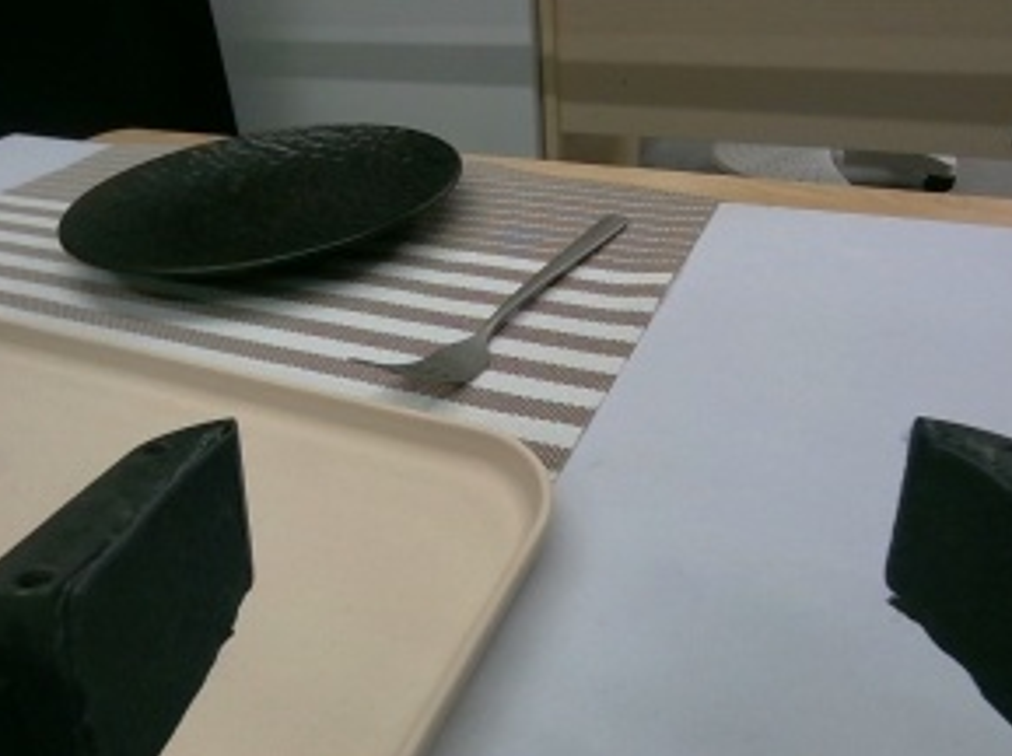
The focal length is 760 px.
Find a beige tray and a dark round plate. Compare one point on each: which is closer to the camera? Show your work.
Beige tray: pixel (400, 498), depth ≈ 22.5 cm
Dark round plate: pixel (260, 201), depth ≈ 42.6 cm
Comparison: 22.5 < 42.6
Closer: beige tray
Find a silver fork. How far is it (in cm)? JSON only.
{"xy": [456, 362], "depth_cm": 28.5}
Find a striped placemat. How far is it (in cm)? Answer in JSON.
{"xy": [372, 306], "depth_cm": 32.9}
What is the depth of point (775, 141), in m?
1.36
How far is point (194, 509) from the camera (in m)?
0.08
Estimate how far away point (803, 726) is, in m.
0.16
